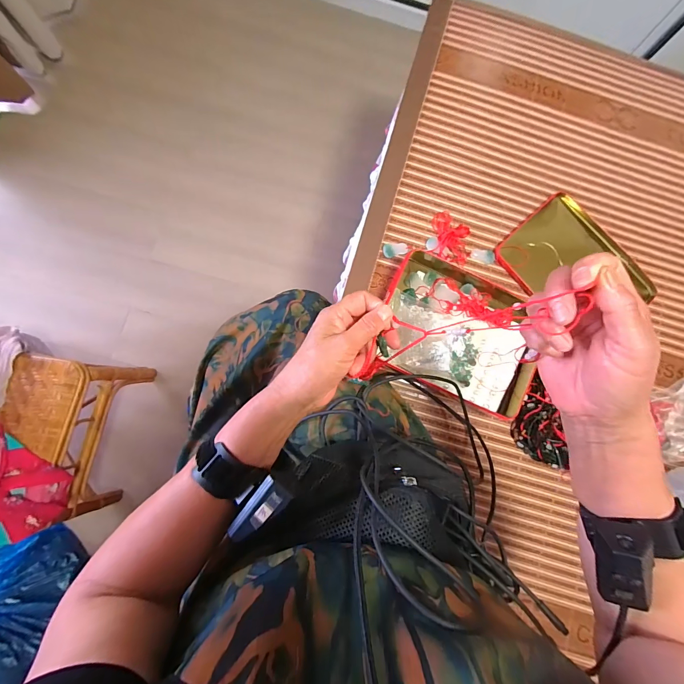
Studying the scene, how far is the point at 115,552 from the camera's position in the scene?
284mm

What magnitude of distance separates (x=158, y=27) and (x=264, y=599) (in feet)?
5.29

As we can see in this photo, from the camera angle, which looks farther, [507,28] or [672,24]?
[672,24]

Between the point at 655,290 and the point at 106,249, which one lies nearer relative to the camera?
the point at 655,290

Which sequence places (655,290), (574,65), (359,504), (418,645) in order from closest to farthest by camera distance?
(418,645) → (359,504) → (655,290) → (574,65)

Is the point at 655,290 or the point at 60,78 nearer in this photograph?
the point at 655,290

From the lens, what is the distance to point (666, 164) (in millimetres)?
601

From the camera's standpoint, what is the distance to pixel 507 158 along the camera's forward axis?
0.60m

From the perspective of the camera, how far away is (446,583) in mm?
264

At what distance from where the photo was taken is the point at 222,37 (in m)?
1.17

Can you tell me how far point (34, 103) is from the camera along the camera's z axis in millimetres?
1029

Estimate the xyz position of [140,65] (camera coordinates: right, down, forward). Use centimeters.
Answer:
(-63.4, -86.9, 107.5)

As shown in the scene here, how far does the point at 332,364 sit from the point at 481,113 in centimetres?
59.4

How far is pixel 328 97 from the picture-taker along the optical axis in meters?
1.14

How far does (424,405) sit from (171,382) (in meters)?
0.77

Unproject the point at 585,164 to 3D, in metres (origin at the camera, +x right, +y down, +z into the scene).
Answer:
(0.435, -0.317, 0.610)

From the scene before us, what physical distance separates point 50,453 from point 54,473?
0.04 m

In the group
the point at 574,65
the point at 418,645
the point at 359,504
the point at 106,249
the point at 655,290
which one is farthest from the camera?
the point at 106,249

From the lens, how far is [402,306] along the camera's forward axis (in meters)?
0.53

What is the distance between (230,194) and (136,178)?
278mm

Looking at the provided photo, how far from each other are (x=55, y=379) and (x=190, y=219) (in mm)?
556

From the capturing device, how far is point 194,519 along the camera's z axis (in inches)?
12.22

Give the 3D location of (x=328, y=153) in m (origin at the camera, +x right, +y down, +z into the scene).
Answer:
(-0.045, -0.601, 1.087)
